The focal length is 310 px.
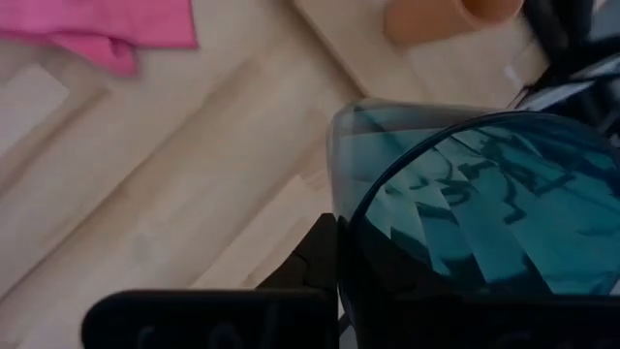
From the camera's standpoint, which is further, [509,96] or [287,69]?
[509,96]

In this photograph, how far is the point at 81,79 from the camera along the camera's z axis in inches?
12.43

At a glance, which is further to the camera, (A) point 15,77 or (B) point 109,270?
(B) point 109,270

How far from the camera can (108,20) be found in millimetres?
298

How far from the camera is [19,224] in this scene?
31.2 cm

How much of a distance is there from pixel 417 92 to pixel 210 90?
25.7 centimetres

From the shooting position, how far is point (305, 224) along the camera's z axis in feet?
1.380

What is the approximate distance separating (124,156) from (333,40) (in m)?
0.265

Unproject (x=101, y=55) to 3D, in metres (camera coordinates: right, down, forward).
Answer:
(-0.198, -0.115, 0.292)

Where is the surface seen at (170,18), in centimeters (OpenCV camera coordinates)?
(-15.0, -16.9, 33.1)

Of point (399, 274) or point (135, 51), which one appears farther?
point (135, 51)

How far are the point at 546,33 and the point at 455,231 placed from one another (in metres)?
0.577

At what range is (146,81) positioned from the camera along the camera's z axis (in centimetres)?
33.5

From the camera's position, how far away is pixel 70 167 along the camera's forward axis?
321 mm

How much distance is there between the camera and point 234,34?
359 mm

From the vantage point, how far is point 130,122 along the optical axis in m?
0.335

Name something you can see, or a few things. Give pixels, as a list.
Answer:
- teal cup (484, 213)

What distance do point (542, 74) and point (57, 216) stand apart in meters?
0.726
